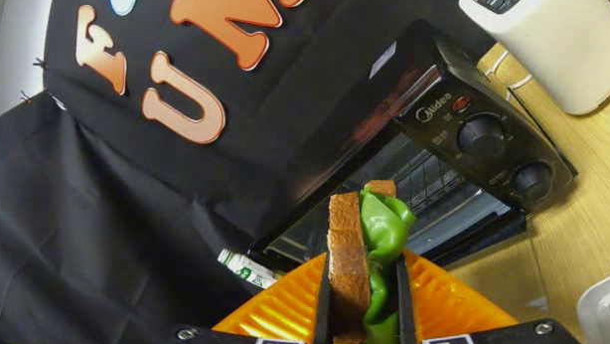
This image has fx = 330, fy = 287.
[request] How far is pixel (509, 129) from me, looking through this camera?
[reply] around 7.5 in
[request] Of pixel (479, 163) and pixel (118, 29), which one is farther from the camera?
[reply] pixel (118, 29)
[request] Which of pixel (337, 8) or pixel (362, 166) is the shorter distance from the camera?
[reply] pixel (362, 166)
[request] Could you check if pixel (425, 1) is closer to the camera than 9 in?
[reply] no
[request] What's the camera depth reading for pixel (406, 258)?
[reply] around 5.1 in
